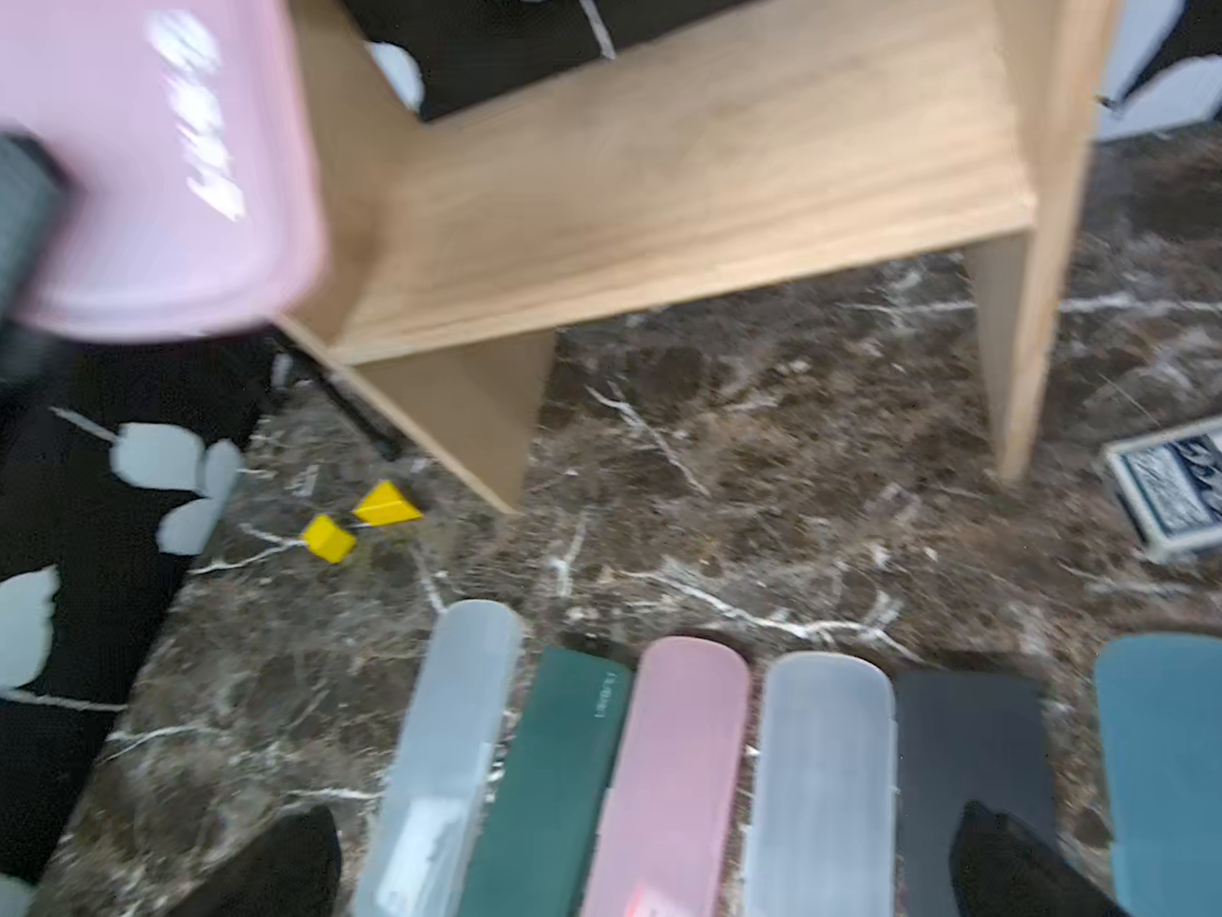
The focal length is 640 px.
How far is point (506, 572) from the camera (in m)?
0.537
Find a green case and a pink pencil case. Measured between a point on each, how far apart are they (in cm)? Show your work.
Green case: pixel (527, 868), depth: about 40.0 cm
Pink pencil case: pixel (655, 879), depth: about 37.5 cm
Offset across the image: about 7.9 cm
Depth offset = 40.0 - 37.5 = 2.5 cm
Distance = sqrt(offset across the image^2 + depth offset^2) = sqrt(7.9^2 + 2.5^2) = 8.3 cm
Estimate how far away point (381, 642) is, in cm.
55.5
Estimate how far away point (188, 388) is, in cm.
74.6
